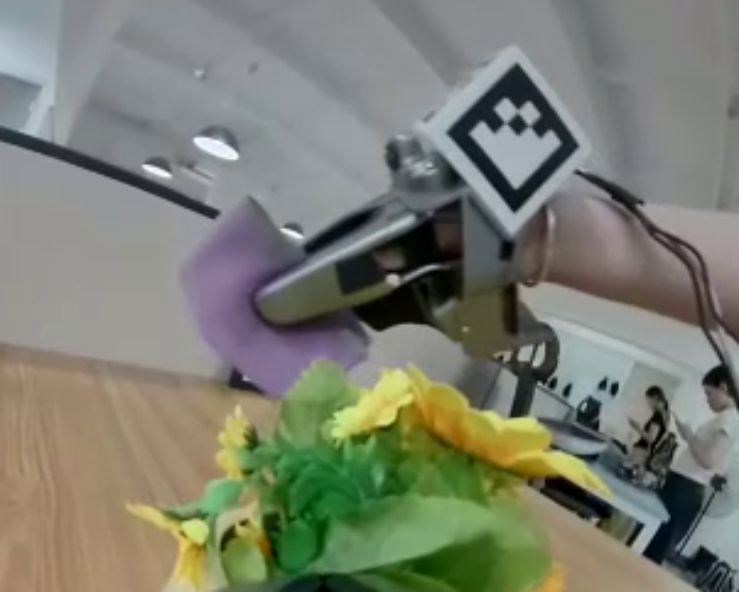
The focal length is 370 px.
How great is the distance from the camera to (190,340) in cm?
51.5

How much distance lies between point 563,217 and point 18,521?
35.4 centimetres

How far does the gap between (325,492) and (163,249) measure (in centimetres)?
46.1

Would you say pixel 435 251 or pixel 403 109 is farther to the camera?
pixel 403 109

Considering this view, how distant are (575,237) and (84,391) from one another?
450mm

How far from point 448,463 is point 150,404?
14.28 inches

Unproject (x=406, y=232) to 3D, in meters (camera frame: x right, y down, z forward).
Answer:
(0.018, -0.032, 0.187)

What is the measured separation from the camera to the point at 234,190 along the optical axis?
6.171 meters

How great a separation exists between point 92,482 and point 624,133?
4.577 metres

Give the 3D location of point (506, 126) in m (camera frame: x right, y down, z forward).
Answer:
(0.062, -0.078, 0.168)

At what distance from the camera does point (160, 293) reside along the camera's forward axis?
0.472 meters

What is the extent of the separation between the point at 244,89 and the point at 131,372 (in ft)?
16.955

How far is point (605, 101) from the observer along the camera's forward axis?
310.0cm

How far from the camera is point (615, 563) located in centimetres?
43.2

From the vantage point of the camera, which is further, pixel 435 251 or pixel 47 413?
pixel 47 413

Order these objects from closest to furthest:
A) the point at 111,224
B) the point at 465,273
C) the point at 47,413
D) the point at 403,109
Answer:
the point at 465,273 < the point at 47,413 < the point at 111,224 < the point at 403,109

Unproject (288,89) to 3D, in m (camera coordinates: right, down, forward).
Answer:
(-0.929, -2.613, 4.486)

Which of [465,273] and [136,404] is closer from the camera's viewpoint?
[465,273]

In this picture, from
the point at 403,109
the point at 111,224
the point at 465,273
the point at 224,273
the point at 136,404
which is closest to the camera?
the point at 465,273

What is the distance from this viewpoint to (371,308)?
240mm

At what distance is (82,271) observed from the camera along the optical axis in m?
0.393

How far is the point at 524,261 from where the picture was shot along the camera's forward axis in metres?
0.204

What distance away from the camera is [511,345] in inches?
9.00
